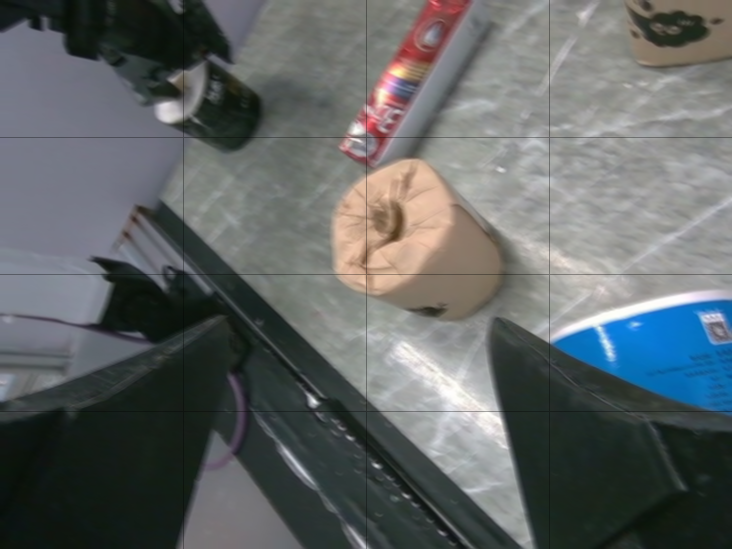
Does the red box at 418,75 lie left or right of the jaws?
right

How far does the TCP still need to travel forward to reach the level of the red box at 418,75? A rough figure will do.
36 cm

